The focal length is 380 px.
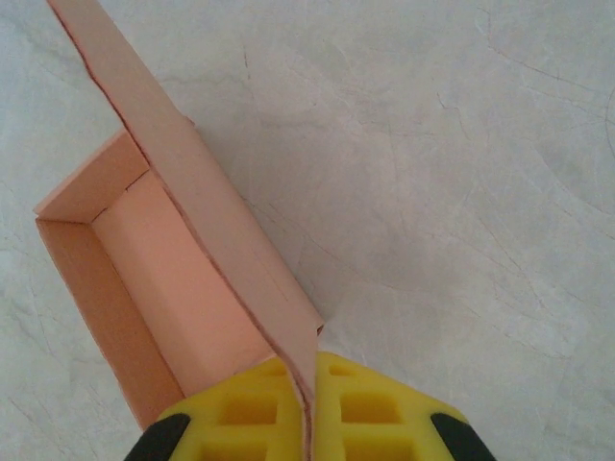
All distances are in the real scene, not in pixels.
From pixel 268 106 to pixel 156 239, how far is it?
0.365 ft

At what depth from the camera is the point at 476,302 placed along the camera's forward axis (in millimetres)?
203

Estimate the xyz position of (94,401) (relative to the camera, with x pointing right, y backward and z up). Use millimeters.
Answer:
(-143, -256, -117)

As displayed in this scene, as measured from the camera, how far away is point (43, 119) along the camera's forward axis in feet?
0.903

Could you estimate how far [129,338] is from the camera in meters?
0.225

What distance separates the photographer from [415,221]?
0.693ft

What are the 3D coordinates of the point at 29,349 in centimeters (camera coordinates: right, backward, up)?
(-19.8, -27.1, -8.5)

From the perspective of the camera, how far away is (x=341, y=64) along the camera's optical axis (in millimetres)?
224

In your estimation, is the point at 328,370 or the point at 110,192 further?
the point at 110,192

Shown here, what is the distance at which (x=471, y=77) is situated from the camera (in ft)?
0.680

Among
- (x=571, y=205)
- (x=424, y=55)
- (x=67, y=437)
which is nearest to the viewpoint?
(x=571, y=205)

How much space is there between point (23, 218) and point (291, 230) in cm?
20.6

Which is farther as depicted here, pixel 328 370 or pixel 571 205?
pixel 571 205

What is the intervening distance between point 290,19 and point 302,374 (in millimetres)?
224

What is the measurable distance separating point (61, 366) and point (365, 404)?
0.271 m

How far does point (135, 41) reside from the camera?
25.9 cm

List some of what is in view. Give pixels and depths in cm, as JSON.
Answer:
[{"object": "paper box", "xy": [183, 279], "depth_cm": 23.8}]

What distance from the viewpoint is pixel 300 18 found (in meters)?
0.232
